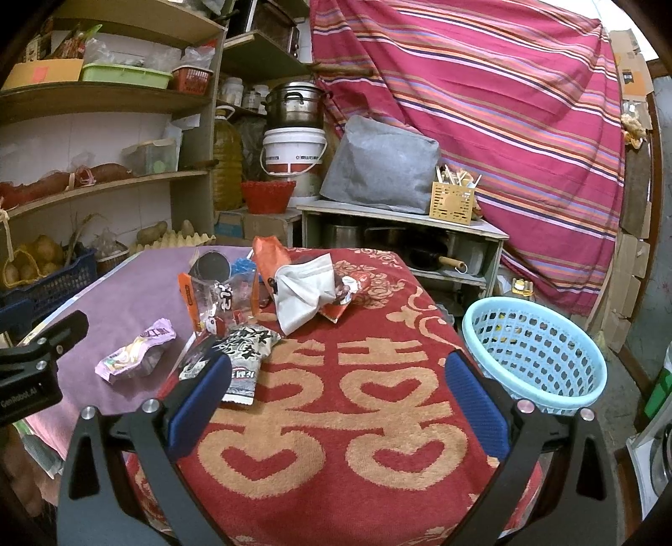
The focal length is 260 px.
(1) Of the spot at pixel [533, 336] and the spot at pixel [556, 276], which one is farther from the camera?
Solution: That would be the spot at pixel [556, 276].
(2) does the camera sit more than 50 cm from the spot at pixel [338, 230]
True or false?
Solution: true
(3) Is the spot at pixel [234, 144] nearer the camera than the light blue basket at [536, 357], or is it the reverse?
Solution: The light blue basket at [536, 357] is closer to the camera.
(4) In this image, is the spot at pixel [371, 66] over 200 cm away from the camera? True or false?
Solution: false
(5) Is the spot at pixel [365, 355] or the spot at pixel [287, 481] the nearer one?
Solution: I'd say the spot at pixel [287, 481].
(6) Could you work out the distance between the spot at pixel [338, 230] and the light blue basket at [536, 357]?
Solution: I get 83.8 cm.
